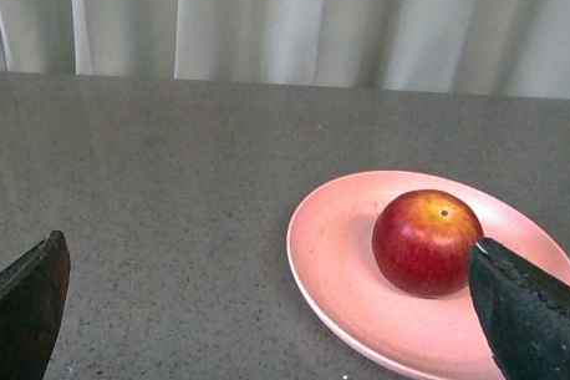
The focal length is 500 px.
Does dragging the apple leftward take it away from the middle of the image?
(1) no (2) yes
(1)
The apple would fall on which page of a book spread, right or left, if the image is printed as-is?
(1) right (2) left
(1)
